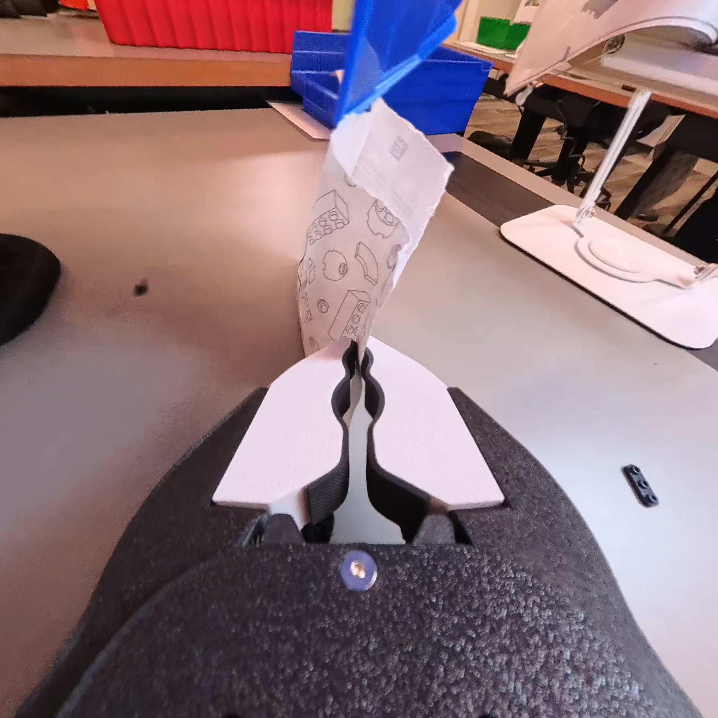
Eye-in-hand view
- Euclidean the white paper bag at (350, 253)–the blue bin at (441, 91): 57.7 cm
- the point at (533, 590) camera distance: 4.7 cm
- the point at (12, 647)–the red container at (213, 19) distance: 80.2 cm
